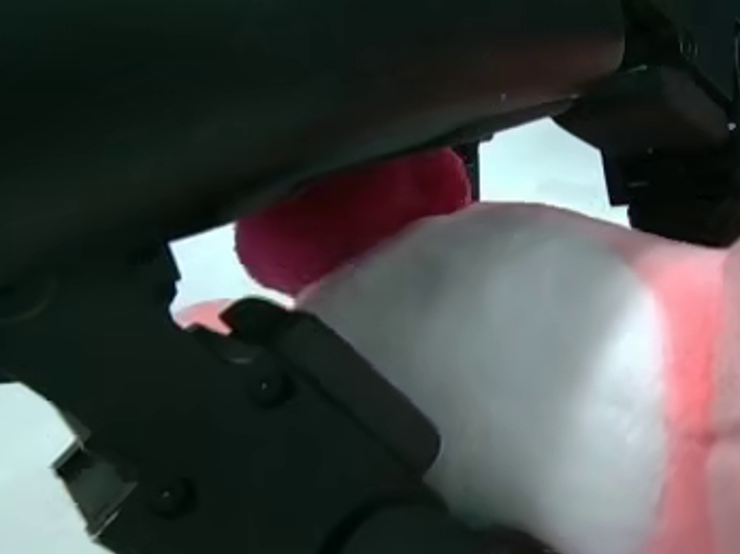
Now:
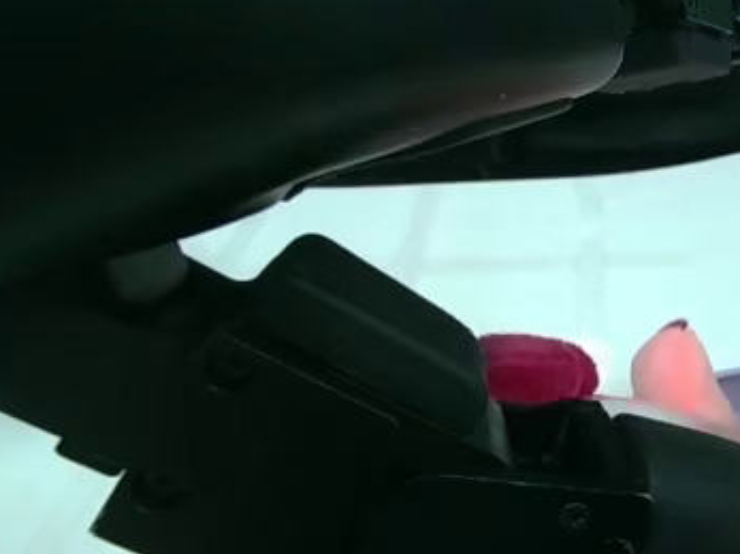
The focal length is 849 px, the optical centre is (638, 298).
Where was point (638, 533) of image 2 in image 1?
moved
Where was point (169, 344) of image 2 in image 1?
on the gripper
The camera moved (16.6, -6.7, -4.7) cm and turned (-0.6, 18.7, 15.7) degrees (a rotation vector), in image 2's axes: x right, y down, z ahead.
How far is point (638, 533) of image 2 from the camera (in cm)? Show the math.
Match in image 1: it moved, so can't triangulate
Depth by eye ≈ 9.8 cm
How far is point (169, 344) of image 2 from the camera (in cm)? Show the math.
Match in image 1: it moves with the camera, so can't triangulate
Depth by eye ≈ 7.8 cm
